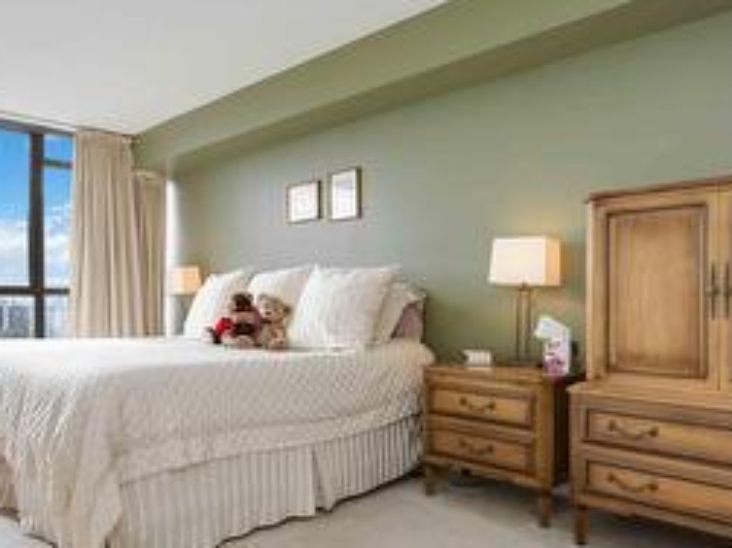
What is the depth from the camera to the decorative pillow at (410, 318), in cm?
375.6
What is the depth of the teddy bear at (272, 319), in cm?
366.3
